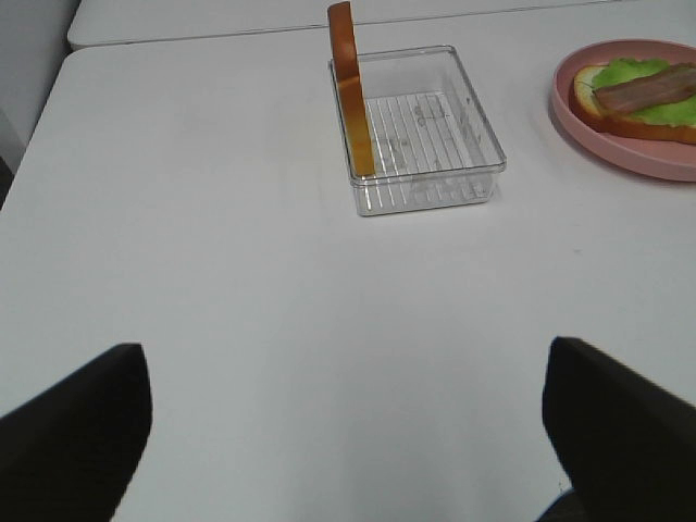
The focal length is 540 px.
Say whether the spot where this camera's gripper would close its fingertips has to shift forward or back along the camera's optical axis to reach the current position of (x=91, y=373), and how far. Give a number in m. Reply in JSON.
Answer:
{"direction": "back", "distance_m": 0.021}

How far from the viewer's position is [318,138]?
557mm

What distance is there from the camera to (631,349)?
0.39 m

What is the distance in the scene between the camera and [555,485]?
0.33m

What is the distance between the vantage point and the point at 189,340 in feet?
1.34

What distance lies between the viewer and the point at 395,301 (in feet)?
1.39

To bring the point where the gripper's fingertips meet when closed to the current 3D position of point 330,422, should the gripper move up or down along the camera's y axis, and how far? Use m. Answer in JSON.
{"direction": "down", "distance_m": 0.093}

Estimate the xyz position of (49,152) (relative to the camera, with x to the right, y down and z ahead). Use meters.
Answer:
(-0.303, -0.086, 0.554)

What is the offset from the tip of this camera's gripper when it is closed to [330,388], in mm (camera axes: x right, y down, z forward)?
(-11, 75, 258)

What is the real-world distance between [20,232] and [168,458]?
0.27m

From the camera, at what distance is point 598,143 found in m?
0.51

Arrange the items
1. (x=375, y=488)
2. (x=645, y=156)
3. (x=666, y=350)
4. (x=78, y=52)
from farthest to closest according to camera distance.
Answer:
(x=78, y=52) > (x=645, y=156) > (x=666, y=350) > (x=375, y=488)

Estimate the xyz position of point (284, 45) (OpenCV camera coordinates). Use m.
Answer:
(-0.077, -0.240, 0.674)

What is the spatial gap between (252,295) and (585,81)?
411mm

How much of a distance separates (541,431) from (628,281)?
0.15 metres

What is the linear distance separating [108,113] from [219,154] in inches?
5.94

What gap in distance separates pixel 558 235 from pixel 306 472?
28.4 cm

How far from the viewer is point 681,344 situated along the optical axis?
0.39 m

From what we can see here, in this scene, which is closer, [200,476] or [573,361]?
[573,361]

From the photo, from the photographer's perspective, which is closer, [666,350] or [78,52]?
[666,350]

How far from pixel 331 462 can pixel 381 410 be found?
48 millimetres

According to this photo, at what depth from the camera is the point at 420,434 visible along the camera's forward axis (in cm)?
35.6

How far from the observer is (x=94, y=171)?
0.54 metres

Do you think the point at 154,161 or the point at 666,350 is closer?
the point at 666,350

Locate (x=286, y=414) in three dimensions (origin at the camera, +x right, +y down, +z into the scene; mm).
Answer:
(-41, 121, 368)

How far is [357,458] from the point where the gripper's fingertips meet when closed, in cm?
25.3

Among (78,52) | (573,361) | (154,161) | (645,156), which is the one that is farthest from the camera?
(78,52)
